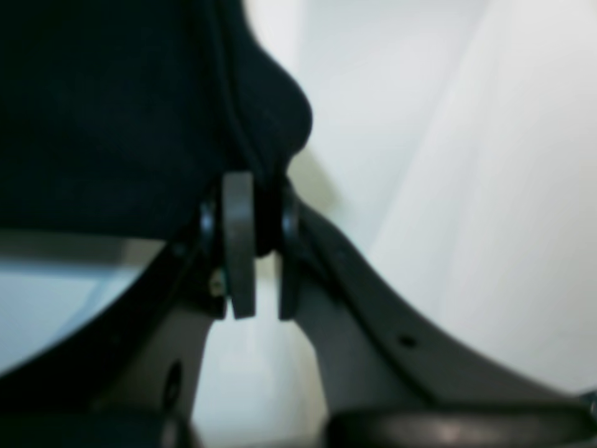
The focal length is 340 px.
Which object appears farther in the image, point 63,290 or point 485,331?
point 485,331

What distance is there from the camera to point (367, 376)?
6.3 centimetres

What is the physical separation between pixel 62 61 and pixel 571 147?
35.1 cm

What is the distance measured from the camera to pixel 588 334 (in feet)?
1.140

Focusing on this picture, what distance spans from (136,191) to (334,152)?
10.5 cm

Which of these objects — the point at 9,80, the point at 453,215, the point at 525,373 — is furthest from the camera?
the point at 525,373

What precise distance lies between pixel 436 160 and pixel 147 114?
0.174m

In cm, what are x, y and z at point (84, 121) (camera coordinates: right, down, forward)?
(-8.2, -3.9, 12.2)

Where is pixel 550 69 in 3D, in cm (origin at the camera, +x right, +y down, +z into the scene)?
(18.2, -11.3, 26.8)

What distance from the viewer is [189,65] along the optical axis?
0.437 feet

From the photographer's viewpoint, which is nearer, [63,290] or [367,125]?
[63,290]

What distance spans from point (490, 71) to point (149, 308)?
0.851 feet

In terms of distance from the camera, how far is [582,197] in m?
0.311

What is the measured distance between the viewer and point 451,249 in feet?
0.793

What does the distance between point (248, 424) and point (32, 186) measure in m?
0.157

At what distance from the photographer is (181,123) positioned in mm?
134

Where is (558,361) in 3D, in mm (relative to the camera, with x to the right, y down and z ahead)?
(230, 123, 328)

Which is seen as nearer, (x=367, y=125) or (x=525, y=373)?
(x=367, y=125)

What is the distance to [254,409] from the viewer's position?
18.3cm

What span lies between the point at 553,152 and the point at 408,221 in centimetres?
15.0

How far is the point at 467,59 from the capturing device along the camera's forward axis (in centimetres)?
22.6

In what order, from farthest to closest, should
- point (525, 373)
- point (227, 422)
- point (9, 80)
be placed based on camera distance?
point (525, 373) → point (227, 422) → point (9, 80)

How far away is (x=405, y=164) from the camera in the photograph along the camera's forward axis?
0.696ft
